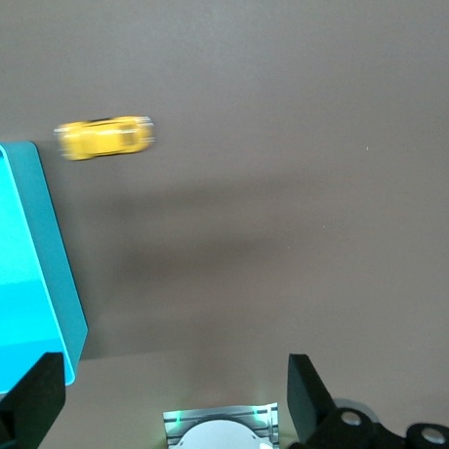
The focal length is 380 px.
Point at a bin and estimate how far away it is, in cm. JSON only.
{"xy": [58, 265], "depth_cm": 49.6}
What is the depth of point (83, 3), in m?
0.448
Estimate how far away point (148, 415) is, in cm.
64.3
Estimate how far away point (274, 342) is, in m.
0.601
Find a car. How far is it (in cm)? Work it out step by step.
Pixel: (104, 138)
Edges: (59, 143), (152, 132)
Size in pixels = √((152 − 59)² + (143 − 132)²) = 94 px
True size ≈ 12.4 cm
Depth = focal length × true size / size in pixels = 380 × 12.4 / 94 = 50.1 cm
